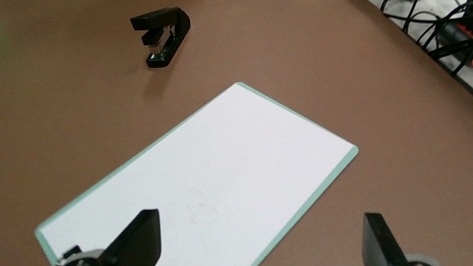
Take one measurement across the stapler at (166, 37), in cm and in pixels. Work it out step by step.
Real size ~ 8.1 cm
Edge pixels: (156, 11), (173, 55)
Size in pixels = sqrt((173 - 156)**2 + (55 - 11)**2) = 47 px
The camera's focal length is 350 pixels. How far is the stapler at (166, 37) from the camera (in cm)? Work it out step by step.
Depth = focal length * real size / size in pixels = 350 * 8.1 / 47 = 60.3 cm
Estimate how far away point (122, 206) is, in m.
0.387
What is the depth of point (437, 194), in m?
0.356
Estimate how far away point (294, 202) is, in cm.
36.6
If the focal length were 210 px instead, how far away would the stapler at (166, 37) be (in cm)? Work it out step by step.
Depth = focal length * real size / size in pixels = 210 * 8.1 / 47 = 36.2 cm
